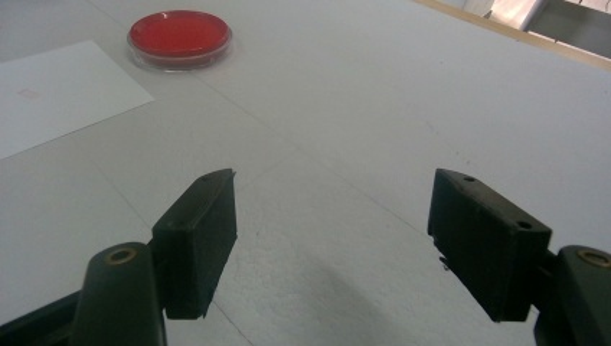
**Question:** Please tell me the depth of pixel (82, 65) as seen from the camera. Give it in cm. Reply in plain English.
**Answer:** The z-distance from the camera to pixel (82, 65) is 23.1 centimetres.

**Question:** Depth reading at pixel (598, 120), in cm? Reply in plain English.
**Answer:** Measured from the camera, pixel (598, 120) is 24.3 centimetres away.

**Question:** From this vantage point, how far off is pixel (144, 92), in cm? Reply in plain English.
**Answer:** The estimated depth of pixel (144, 92) from the camera is 21.5 centimetres.

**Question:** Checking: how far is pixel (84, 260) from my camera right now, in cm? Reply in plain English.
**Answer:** The camera's distance to pixel (84, 260) comes out to 13.4 centimetres.

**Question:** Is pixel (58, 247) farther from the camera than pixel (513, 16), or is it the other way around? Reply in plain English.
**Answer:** In terms of distance to the camera, between pixel (58, 247) and pixel (513, 16) the larger belongs to pixel (513, 16).

